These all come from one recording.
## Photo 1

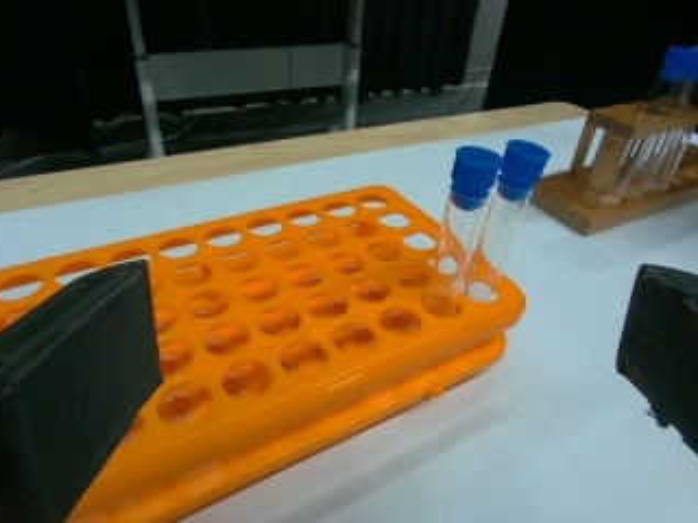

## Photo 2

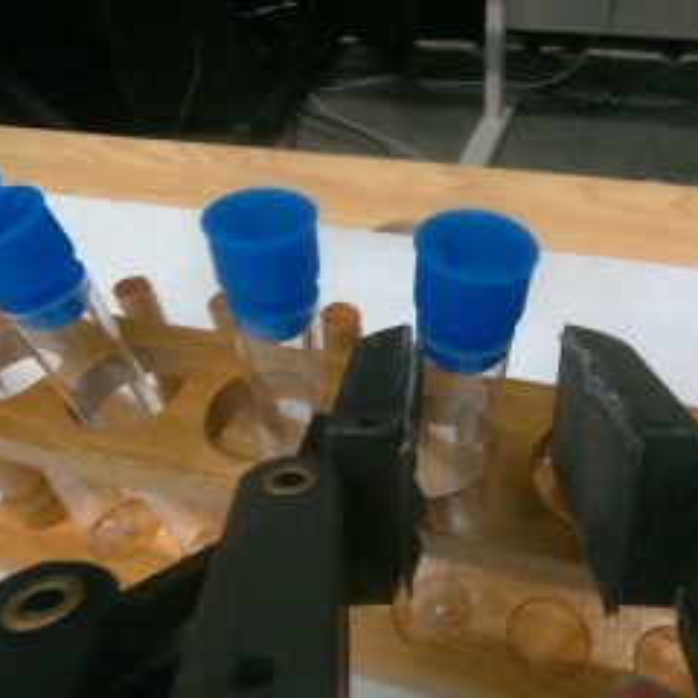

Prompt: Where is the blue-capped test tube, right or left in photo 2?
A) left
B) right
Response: B

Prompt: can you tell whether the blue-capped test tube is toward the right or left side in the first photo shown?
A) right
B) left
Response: A

